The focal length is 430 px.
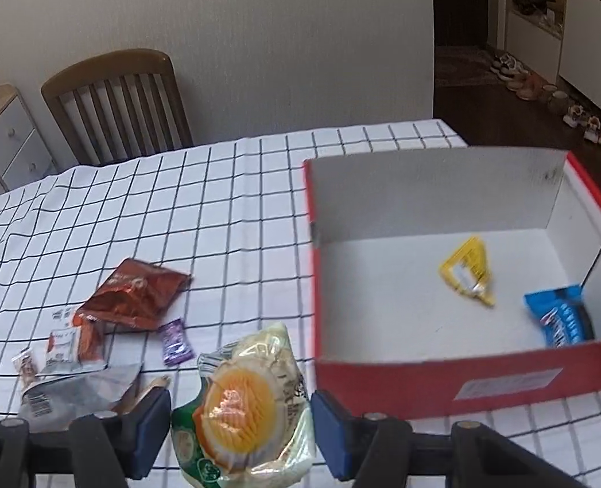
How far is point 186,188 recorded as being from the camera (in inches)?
21.93

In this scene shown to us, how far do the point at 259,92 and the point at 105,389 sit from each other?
1.096 metres

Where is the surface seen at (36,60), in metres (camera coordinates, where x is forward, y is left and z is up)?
(1.014, 0.751, 0.579)

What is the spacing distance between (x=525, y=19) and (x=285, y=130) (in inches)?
80.46

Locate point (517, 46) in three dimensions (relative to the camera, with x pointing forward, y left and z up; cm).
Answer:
(238.4, -147.6, 135.0)

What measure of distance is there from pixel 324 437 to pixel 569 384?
274 millimetres

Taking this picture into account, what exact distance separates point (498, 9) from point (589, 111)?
984 millimetres

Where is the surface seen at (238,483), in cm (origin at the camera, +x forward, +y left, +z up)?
(11.2, 1.7, -7.1)

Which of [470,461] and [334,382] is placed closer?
[470,461]

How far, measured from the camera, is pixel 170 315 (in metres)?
0.408

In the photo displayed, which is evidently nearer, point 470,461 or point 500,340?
point 470,461

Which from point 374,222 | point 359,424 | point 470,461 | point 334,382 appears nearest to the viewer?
point 470,461

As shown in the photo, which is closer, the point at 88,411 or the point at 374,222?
the point at 88,411

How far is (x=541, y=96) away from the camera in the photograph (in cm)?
212.8

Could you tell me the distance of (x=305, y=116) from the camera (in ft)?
4.336

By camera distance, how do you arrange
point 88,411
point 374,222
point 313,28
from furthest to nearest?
point 313,28
point 374,222
point 88,411

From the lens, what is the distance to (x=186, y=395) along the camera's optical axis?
34.5cm

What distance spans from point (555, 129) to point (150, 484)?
2.394 metres

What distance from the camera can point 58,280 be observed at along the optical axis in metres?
0.465

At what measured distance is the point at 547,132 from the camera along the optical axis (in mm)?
1941

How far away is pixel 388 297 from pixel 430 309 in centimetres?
4.2

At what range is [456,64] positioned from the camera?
250.0 centimetres

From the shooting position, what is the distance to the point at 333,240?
0.451m
